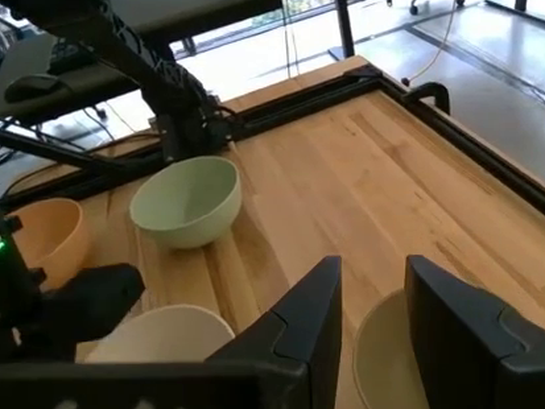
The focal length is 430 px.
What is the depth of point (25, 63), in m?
1.131
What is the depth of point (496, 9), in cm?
339.7
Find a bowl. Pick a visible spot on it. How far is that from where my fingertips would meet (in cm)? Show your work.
Where the fingertips would meet: pixel (379, 272), depth ≈ 10.9 cm
Bowl: pixel (188, 199), depth ≈ 63.6 cm
Forward = object depth - fingertip depth = 63.6 - 10.9 = 52.7 cm
Right of the fingertips ≈ -23.4 cm
Down from the fingertips ≈ -1.8 cm
Distance = √(forward² + right² + down²) = √(52.7² + (-23.4)² + (-1.8)²) = 57.7 cm
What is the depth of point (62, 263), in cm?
53.7
